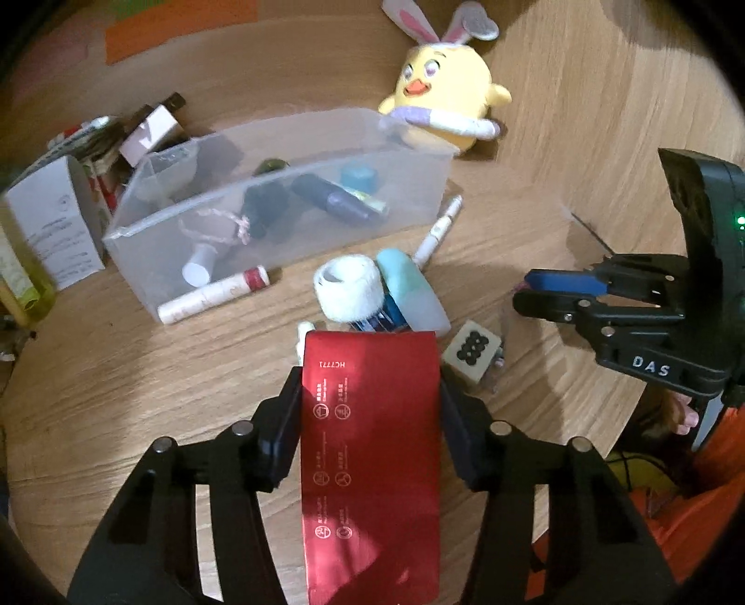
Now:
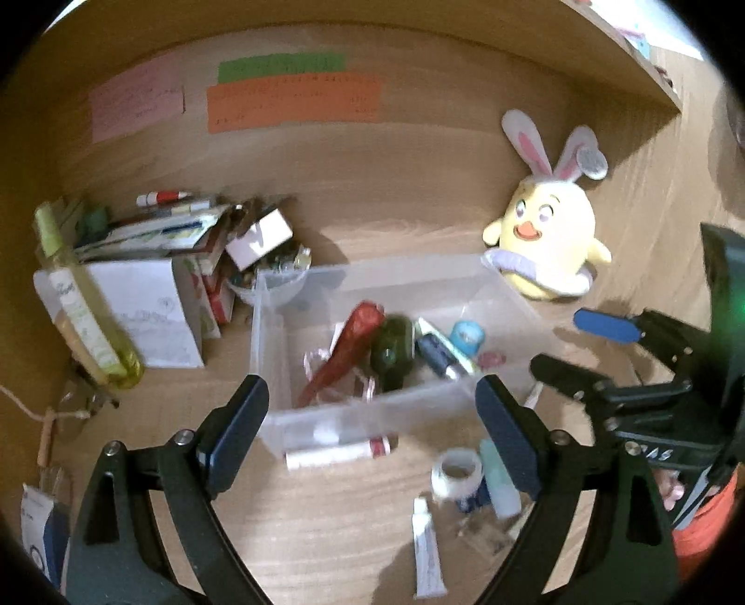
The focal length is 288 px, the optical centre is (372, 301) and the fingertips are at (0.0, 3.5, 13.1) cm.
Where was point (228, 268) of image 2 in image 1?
[124, 173]
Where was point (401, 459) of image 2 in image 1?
[285, 290]
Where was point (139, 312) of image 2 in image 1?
[45, 226]
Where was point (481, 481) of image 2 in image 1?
[382, 290]
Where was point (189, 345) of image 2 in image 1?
[89, 247]
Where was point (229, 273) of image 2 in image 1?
[125, 177]
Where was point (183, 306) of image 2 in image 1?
[78, 202]
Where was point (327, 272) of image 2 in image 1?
[206, 141]
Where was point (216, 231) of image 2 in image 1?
[111, 139]
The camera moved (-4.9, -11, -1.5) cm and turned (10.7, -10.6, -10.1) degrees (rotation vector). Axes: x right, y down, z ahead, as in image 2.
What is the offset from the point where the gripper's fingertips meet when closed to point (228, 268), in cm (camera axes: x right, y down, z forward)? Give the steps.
In image 1: (124, 173)
Lens distortion: too large to triangulate
Depth ~ 30.0 cm
Right of the camera ~ -16.6 cm
Down from the camera ~ -3.9 cm
From the fingertips = (right, down, depth) - fingertips = (-16.6, -3.9, 30.0) - (0.0, 3.5, 13.1) = (-16.6, -7.4, 16.9) cm
Between the fingers? no
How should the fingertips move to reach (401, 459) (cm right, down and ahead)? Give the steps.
In image 1: (285, 290)
Lens distortion: too large to triangulate
Depth ~ 21.5 cm
Right of the camera ~ 2.4 cm
Down from the camera ~ 13.2 cm
From the fingertips = (right, down, depth) - fingertips = (2.4, 13.2, 21.5) - (0.0, 3.5, 13.1) = (2.4, 9.7, 8.4) cm
Between the fingers? no
